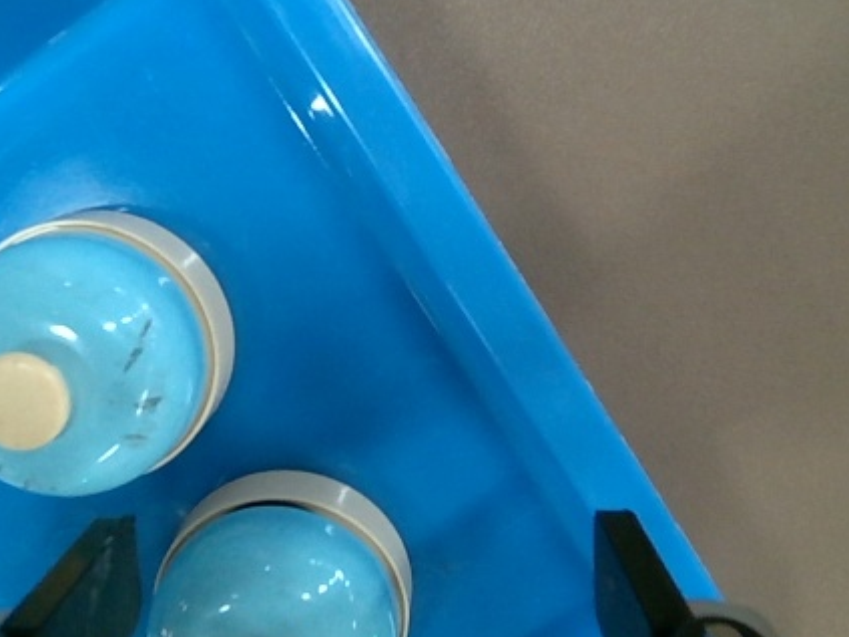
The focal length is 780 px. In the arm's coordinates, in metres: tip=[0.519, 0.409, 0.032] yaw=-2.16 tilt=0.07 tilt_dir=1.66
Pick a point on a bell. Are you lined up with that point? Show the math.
Bell: pixel (281, 613)
Where the gripper would land: (379, 457)
Gap right in the picture ~ -0.018 m
Gap up in the picture ~ -0.019 m
Picture right, in the arm's axes = (cos(yaw), sin(yaw)) = (cos(-2.16), sin(-2.16)) = (-0.556, -0.831)
Picture up, in the arm's axes = (-sin(yaw), cos(yaw)) = (0.831, -0.556)
Move = gap right * picture right + gap up * picture up = -0.018 * (-0.556, -0.831) + (-0.019) * (0.831, -0.556) = (-0.006, 0.026) m
New position = tip + move = (0.519, 0.409) + (-0.006, 0.026) = (0.513, 0.435) m
Length of the move = sqrt((-0.006)**2 + 0.026**2) = 0.027 m
Lined up (within 0.02 m)? 0.027 >= 0.02, so no
